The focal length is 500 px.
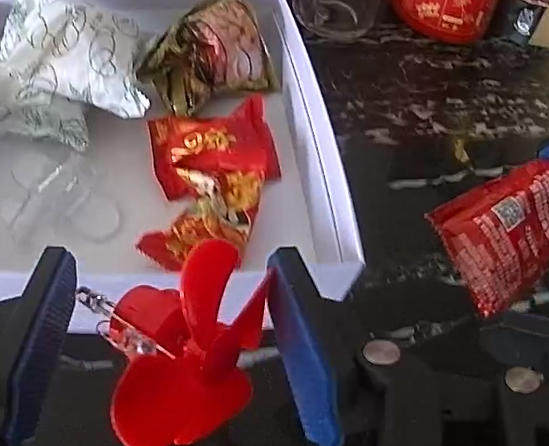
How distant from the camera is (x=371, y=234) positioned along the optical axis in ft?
0.949

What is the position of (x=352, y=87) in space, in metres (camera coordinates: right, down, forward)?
(0.061, -0.099, 0.358)

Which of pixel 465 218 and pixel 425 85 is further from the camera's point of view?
pixel 425 85

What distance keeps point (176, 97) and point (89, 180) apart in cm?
7.7

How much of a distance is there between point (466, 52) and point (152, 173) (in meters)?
0.302

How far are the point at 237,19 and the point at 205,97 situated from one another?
5.5cm

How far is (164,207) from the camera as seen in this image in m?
0.274

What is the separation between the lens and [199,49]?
0.286 meters

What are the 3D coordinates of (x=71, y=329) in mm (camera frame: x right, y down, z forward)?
(-98, 57, 229)

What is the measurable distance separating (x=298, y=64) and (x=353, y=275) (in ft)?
0.483

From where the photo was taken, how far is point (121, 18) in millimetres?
270

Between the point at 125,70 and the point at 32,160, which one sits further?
the point at 32,160

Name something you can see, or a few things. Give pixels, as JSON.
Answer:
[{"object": "red fan", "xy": [189, 380]}]

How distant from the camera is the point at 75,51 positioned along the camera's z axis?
24.0 cm

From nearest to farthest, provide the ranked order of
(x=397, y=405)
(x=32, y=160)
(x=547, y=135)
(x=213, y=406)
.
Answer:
(x=397, y=405), (x=213, y=406), (x=32, y=160), (x=547, y=135)

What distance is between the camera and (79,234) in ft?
0.841

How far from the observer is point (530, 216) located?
135 mm

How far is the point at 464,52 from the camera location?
0.405 meters
